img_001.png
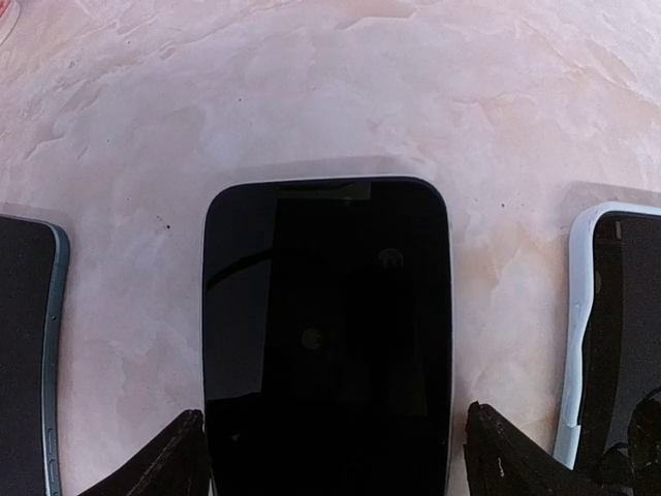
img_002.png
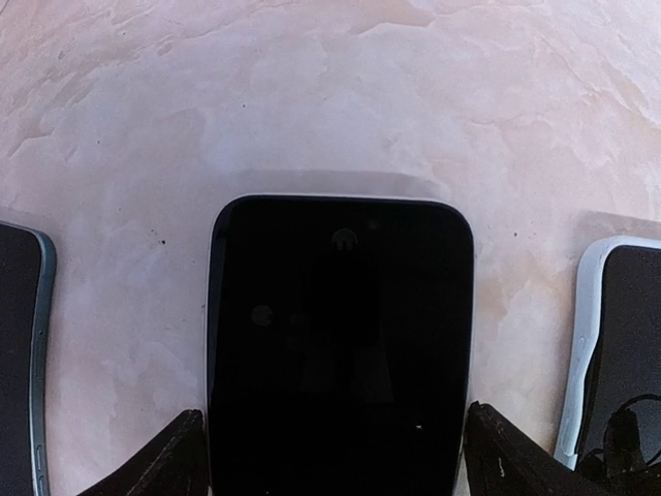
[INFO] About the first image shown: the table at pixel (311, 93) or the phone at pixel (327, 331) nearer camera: the phone
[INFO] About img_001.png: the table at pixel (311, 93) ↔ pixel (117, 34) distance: 4.1 inches
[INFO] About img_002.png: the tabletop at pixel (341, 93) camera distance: 4.3 inches
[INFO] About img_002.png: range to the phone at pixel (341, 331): 3.6 inches
